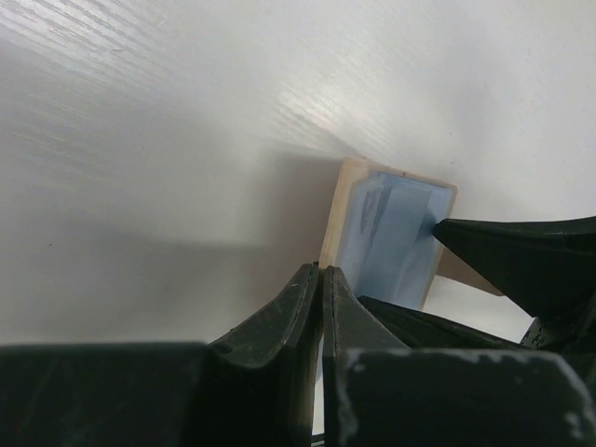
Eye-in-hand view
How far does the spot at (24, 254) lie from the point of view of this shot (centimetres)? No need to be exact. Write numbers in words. thirteen centimetres
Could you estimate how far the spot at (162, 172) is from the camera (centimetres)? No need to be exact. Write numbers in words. fifteen centimetres
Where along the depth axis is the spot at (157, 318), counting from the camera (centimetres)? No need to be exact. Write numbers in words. seventeen centimetres
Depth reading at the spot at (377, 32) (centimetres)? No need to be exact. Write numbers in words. eighteen centimetres
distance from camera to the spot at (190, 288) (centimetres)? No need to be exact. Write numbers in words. seventeen centimetres
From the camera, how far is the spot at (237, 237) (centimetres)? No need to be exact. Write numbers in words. seventeen centimetres
